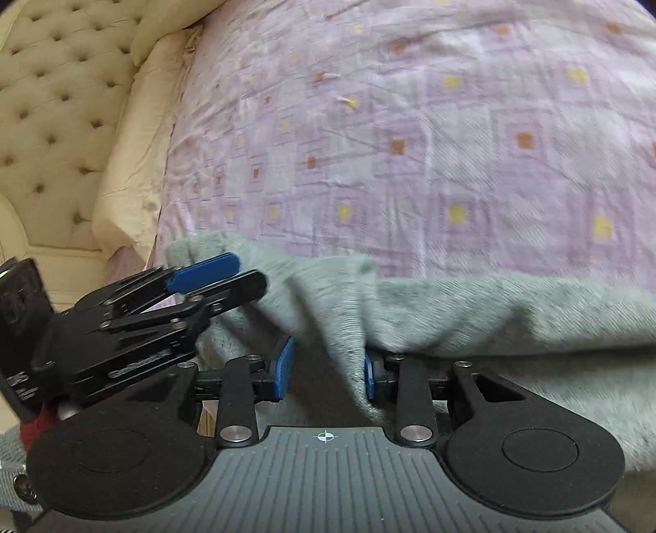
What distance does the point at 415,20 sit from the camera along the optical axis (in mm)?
171

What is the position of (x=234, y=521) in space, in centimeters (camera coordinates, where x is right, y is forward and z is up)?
(-1.4, 3.4, -3.9)

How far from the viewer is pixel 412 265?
0.176m

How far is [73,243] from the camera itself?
707 millimetres

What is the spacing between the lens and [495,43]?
0.131 meters

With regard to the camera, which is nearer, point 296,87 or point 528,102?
point 528,102

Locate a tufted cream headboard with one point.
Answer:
(53, 122)

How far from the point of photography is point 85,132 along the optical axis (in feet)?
2.214

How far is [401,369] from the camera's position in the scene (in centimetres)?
8.9

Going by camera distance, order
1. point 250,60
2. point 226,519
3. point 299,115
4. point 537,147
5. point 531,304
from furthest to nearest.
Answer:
point 250,60 > point 299,115 > point 537,147 > point 531,304 > point 226,519

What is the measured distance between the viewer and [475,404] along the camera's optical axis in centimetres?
6.3

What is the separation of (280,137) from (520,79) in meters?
0.219

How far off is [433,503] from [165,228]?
0.586 metres

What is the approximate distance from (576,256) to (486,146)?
7.7cm

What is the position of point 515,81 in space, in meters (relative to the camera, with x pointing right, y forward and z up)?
(0.113, 0.127, 0.114)

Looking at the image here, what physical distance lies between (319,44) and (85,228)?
892mm

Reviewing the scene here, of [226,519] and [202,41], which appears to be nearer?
[226,519]

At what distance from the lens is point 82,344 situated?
0.138 m
